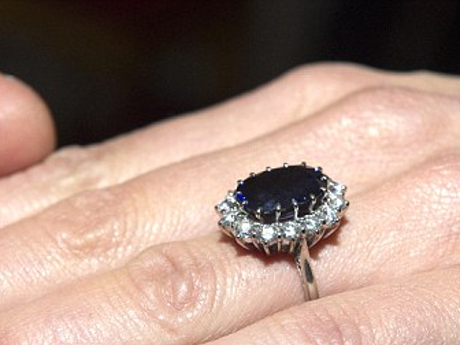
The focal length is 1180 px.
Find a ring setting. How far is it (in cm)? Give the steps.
Pixel: (284, 212)
Edges: (215, 208), (342, 214)
Apparent size = sqrt((342 - 215)**2 + (214 - 208)**2) = 127 px
True size ~ 1.8 cm
Distance from the camera = focal length * true size / apparent size = 1180 * 1.8 / 127 = 16.7 cm
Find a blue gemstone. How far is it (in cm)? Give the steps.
Pixel: (281, 193)
Edges: (237, 199), (325, 185)
Apparent size = sqrt((325 - 237)**2 + (199 - 185)**2) = 89 px
True size ~ 1.3 cm
Distance from the camera = focal length * true size / apparent size = 1180 * 1.3 / 89 = 17.2 cm
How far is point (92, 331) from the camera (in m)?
0.162
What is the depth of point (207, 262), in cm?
17.0
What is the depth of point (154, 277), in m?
0.168
